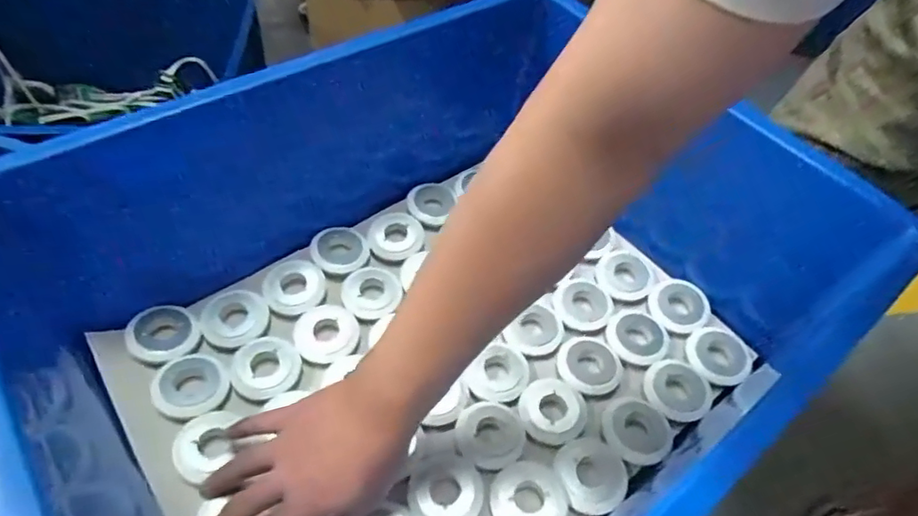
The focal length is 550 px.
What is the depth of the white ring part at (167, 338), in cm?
46.8
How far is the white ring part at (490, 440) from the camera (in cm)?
45.3
